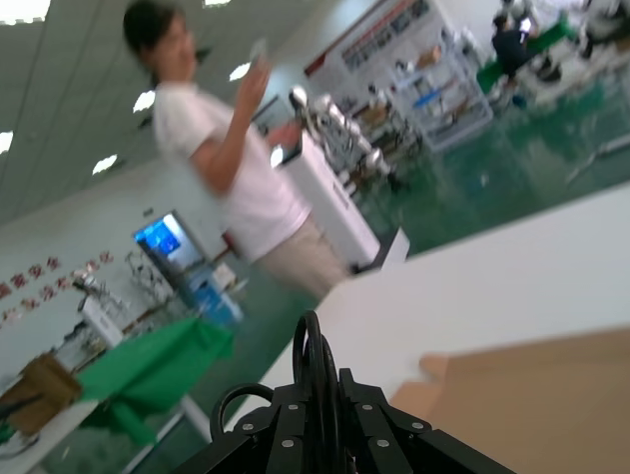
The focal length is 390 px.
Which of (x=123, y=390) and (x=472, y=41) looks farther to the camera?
(x=472, y=41)

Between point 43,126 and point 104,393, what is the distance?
5.208 m

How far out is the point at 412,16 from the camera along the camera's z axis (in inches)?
226.60

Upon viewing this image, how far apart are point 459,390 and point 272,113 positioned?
764.5 cm

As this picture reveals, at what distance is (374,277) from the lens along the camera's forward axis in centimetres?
96.7

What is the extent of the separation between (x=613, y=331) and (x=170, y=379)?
1.836m

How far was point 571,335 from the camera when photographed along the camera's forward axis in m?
0.440

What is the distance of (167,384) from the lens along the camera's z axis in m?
1.822

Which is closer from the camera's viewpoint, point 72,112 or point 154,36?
point 154,36

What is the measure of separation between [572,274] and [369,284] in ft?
1.563

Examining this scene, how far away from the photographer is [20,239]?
6128 millimetres

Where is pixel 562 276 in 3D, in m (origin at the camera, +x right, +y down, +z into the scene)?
(0.346, 0.055, 0.541)

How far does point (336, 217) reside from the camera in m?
2.434

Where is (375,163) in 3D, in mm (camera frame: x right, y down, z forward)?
(430, -519, 2774)

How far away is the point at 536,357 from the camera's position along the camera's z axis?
0.444 meters

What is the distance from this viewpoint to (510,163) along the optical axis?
11.148ft

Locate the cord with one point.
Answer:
(311,363)
